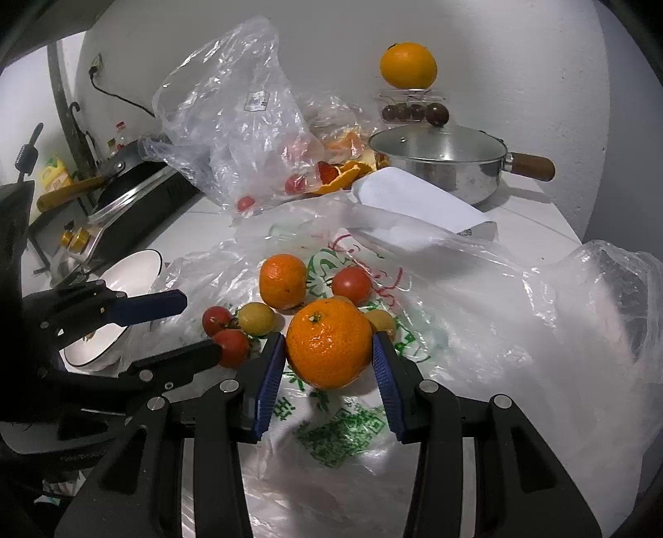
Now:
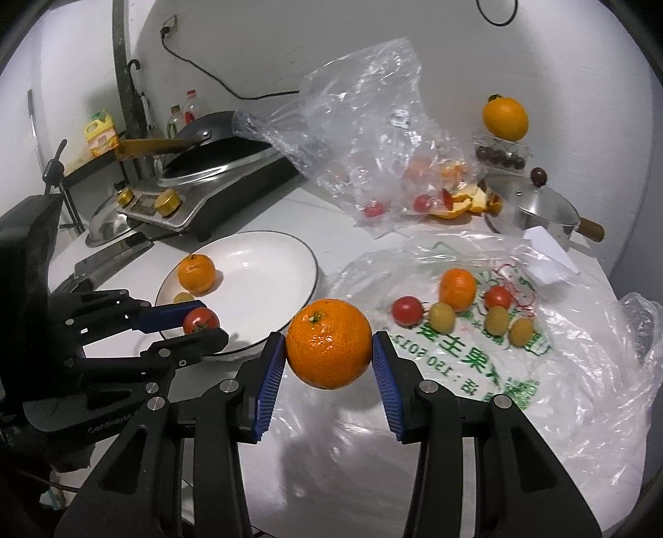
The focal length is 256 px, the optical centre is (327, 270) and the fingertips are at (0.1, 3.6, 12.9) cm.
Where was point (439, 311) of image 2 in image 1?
[246, 311]
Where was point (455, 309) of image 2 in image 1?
[276, 306]
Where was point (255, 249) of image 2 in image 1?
[131, 271]
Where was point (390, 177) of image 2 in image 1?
[252, 166]
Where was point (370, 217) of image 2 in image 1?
[240, 212]
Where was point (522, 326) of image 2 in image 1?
[378, 321]
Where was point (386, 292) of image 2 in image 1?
[215, 298]
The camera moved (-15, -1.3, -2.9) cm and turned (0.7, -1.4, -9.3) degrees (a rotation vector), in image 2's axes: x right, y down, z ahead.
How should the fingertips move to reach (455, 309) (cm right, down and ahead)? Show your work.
Match in image 1: (276, 306)
Lens distortion: too large to triangulate
Depth ~ 20.8 cm
Right of the camera ~ 11.5 cm
Down from the camera ~ 3.5 cm
From the fingertips = (right, down, depth) - fingertips = (11.5, 3.5, 20.8) - (0.1, 3.6, 12.9) = (11.4, -0.1, 7.9) cm
If I closed now, would that point be between the fingertips? no
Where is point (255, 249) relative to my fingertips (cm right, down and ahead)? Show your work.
Match in image 1: (131, 271)
Lens distortion: too large to triangulate
Depth ~ 30.0 cm
Right of the camera ~ -8.8 cm
Down from the camera ~ -2.5 cm
From the fingertips = (right, down, depth) - fingertips = (-8.8, -2.5, 30.0) - (0.1, 3.6, 12.9) = (-8.9, -6.1, 17.1) cm
If I closed now, would that point be between the fingertips? no
